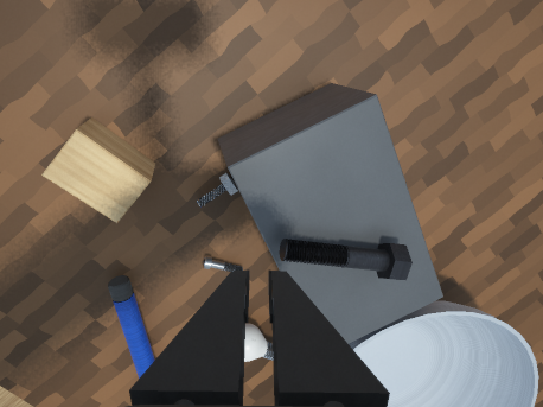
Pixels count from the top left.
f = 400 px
(1) Of the two, the marker at (132, 323) and the bolt at (350, 256), which one is farther back?
Solution: The marker
(2) How far into the scene is the block at (101, 170), counting from the camera?
Solution: 213 millimeters
(3) please estimate depth for the box at (333, 198)
Solution: 215 millimeters
(4) For the log: distance between the block at (101, 170) and the marker at (132, 323)?
Solution: 121 millimeters
(5) Tell me the distance between the camera and the bulb at (256, 344).
Solution: 296 millimeters
(6) please estimate depth for the point at (266, 218)
Solution: 211 millimeters
